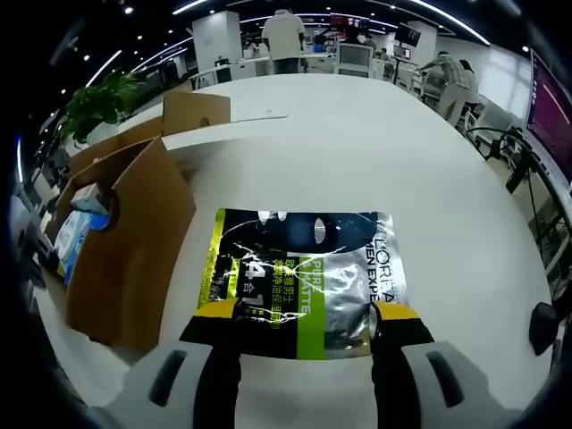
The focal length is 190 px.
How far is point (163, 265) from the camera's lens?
0.400 ft

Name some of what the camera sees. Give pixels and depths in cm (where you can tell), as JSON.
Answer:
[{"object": "box", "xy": [125, 250]}, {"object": "white table", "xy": [357, 152], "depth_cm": 23.4}]

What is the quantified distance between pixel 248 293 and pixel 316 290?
1.82 inches

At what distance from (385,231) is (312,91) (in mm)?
463

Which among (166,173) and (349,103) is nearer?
(166,173)

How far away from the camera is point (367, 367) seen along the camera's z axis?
3.56 inches

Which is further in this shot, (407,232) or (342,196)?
(342,196)

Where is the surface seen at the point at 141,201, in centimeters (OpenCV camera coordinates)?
(-11.4, -1.2, 9.8)

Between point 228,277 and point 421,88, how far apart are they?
3.791 m

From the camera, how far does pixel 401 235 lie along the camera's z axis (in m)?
0.154

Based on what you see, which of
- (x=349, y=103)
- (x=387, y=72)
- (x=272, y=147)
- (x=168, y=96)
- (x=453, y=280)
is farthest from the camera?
(x=387, y=72)

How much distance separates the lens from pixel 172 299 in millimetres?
120

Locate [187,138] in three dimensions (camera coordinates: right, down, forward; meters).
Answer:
(-0.223, -0.155, 0.295)

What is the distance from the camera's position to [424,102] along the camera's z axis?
2.339 m

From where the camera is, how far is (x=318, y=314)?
11.0cm

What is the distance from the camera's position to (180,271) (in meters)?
0.136

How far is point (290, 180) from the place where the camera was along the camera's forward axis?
20.1cm

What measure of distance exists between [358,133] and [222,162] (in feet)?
0.688
